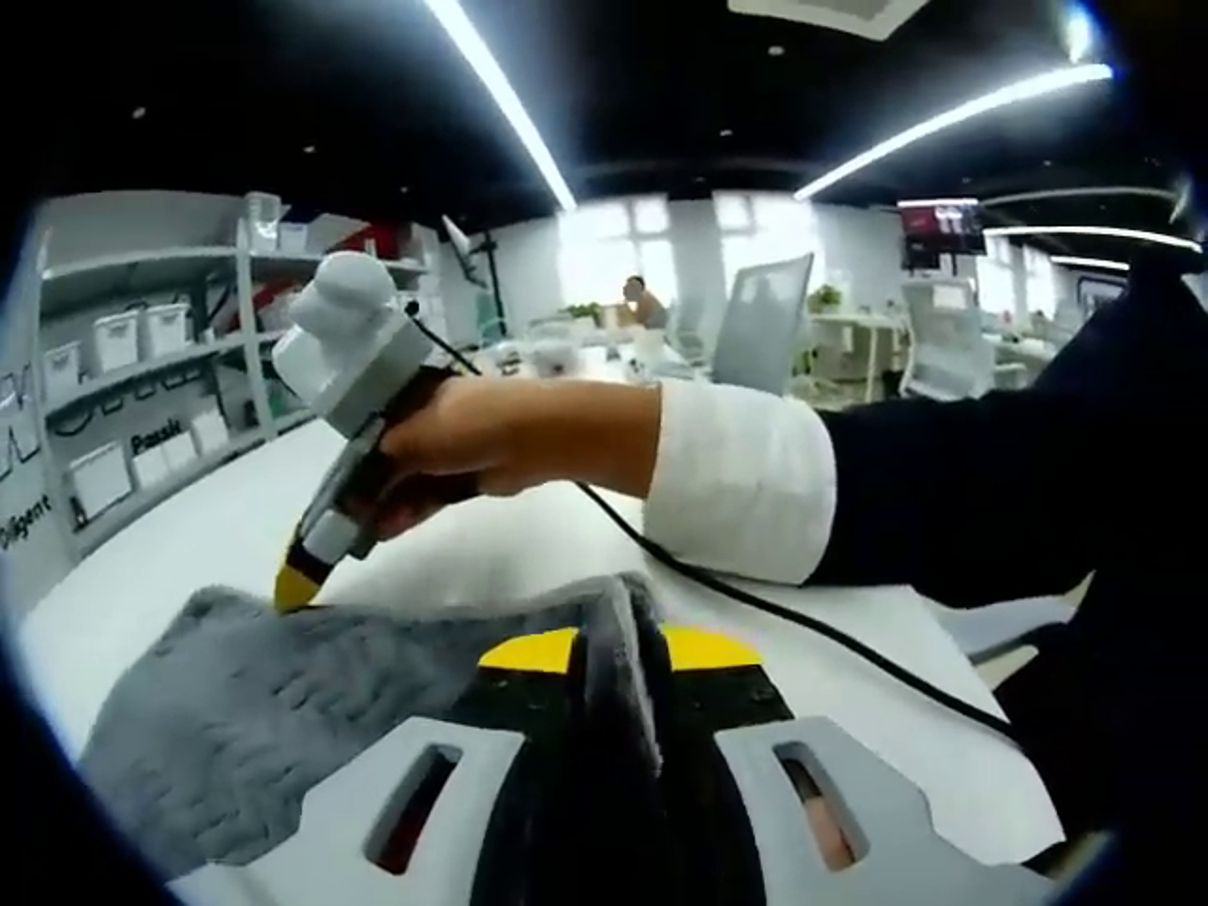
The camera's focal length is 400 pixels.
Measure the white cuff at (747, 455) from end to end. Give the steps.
Physical size: about 9.0 cm
Endpoints: (731, 570), (757, 390)
Size in pixels = sqrt((757 - 731)^2 + (570 - 390)^2) = 182 px
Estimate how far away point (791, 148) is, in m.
3.153
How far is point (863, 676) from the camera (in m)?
0.118
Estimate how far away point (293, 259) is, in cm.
184.2
